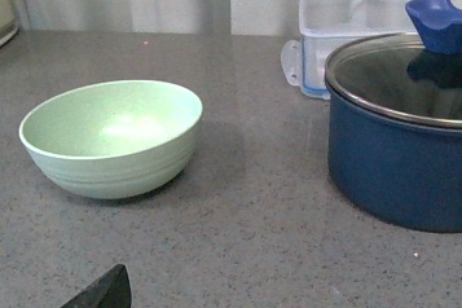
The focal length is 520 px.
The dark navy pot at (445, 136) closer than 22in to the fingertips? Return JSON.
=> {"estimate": true}
